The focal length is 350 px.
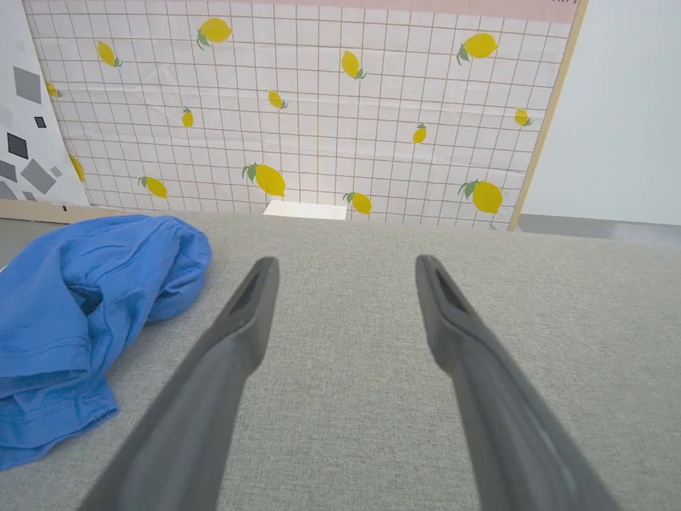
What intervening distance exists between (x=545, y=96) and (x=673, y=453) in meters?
0.793

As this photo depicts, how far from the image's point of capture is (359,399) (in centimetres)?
23.1

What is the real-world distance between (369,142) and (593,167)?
26.96 inches

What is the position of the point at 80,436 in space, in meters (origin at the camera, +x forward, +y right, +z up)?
(0.203, -0.157, -0.110)

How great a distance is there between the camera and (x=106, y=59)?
31.00 inches

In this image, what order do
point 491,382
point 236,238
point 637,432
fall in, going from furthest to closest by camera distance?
point 236,238 → point 637,432 → point 491,382

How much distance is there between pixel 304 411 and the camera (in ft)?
0.730

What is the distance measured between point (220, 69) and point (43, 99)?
1.653ft

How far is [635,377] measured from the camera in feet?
0.825

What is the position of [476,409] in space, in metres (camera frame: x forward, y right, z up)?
(0.068, 0.026, -0.030)

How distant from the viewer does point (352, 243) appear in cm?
39.6

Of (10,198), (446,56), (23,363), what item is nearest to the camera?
(23,363)

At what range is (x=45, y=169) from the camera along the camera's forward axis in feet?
3.195

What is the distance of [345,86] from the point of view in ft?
2.602

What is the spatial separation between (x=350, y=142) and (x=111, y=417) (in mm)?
779

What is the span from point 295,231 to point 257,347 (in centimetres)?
33.7

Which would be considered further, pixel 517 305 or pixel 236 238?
pixel 236 238

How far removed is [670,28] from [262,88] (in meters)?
1.004

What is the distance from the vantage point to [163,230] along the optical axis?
0.268 meters

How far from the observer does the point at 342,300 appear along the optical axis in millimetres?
308

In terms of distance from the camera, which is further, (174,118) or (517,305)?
(174,118)

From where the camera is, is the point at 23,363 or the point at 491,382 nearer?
the point at 491,382

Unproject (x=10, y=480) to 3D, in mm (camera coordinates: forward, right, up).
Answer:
(182, -186, -128)
